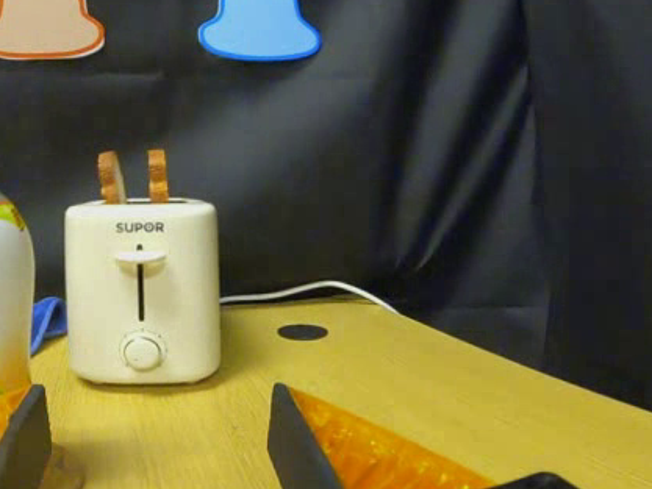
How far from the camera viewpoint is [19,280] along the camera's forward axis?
184 millimetres

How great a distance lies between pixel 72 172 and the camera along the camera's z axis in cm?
55.6

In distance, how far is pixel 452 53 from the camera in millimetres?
633

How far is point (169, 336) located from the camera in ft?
1.234

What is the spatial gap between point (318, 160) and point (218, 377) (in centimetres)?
34.2

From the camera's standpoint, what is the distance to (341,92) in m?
0.627

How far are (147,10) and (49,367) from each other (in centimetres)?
49.2

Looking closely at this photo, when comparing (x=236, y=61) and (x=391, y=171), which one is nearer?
(x=236, y=61)

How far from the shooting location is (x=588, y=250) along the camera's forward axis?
577mm

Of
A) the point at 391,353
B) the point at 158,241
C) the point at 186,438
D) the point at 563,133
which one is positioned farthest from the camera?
the point at 563,133

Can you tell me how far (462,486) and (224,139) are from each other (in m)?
0.569

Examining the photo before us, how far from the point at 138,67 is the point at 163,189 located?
0.229 m

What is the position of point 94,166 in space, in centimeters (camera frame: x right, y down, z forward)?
(-28.3, -10.8, 56.5)

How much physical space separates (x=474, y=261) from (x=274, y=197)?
300 millimetres

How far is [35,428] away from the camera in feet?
0.380

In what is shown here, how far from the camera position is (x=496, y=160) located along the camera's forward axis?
650 millimetres

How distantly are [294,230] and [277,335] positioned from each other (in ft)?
0.550

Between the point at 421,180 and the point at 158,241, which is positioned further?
the point at 421,180

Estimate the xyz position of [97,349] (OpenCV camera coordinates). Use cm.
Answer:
(-17.5, 10.0, 36.4)

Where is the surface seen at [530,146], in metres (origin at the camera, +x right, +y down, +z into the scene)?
(0.287, -0.136, 0.639)

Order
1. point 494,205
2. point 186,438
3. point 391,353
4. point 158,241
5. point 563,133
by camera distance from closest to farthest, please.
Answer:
point 186,438 → point 158,241 → point 391,353 → point 563,133 → point 494,205

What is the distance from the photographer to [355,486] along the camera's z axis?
105 mm
